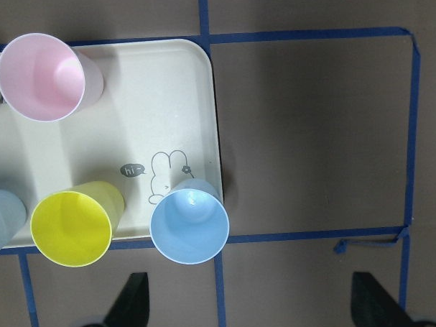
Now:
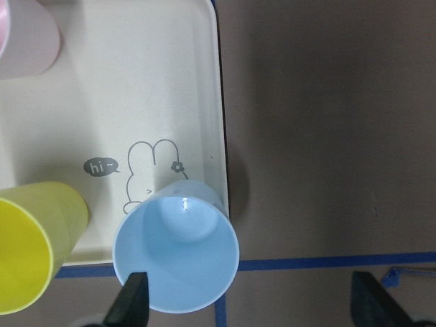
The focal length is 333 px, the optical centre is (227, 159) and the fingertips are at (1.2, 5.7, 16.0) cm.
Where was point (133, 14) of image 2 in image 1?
[154, 64]
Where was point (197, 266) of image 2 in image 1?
[202, 238]
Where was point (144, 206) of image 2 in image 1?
[166, 198]
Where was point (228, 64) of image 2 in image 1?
[220, 97]
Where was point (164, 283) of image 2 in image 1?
[181, 247]
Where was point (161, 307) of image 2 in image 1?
[179, 260]
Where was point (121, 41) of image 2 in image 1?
[146, 82]
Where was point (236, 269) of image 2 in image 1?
[227, 238]
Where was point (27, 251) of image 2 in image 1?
[85, 229]
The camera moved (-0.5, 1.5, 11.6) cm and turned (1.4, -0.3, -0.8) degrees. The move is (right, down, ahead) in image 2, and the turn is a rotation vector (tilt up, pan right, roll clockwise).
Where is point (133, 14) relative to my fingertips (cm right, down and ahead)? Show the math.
In image 1: (154, 64)
Lens distortion: small
Without the rotation = (154, 64) rotated by (-1.4, 0.3, 0.8) degrees = (158, 72)
Shift in y = 72 − 14 = 58 px
Pixels from centre = 72 − 159 = -87 px
Depth = (focal length × move down − pixels from centre × move ahead) ÷ shift = (333 × 1.5 − (-87) × 11.6) ÷ 58 = (499.5 − (-1009.2)) ÷ 58 = 1508.7 ÷ 58 = 26.0 cm
Right of the camera = (x − centre x) × depth ÷ focal length = (133 − 227) × 26.0 ÷ 333 = -7.3 cm
Down from the camera = (y − centre y) × depth ÷ focal length = (14 − 159) × 26.0 ÷ 333 = -11.3 cm
From the fingertips = (right, down, depth) − fingertips = (-7.3, -11.3, 26.0) − (1.2, 5.7, 16.0) = (-8.5, -17.0, 10.0) cm
Would the fingertips close on that exact spot? no
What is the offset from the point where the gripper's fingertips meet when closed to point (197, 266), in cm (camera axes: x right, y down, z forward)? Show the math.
In image 1: (202, 238)
Lens distortion: small
Without the rotation = (202, 238) rotated by (-1.4, 0.3, 0.8) degrees = (202, 246)
Shift in y = 246 − 266 = -20 px
Pixels from centre = 246 − 159 = 87 px
Depth = (focal length × move down − pixels from centre × move ahead) ÷ shift = (333 × 1.5 − 87 × 11.6) ÷ (-20) = (499.5 − 1009.2) ÷ (-20) = -509.7 ÷ (-20) = 25.5 cm
Right of the camera = (x − centre x) × depth ÷ focal length = (197 − 227) × 25.5 ÷ 333 = -2.3 cm
Down from the camera = (y − centre y) × depth ÷ focal length = (266 − 159) × 25.5 ÷ 333 = 8.2 cm
From the fingertips = (right, down, depth) − fingertips = (-2.3, 8.2, 25.5) − (1.2, 5.7, 16.0) = (-3.5, 2.5, 9.5) cm
Would the fingertips close on that exact spot? no
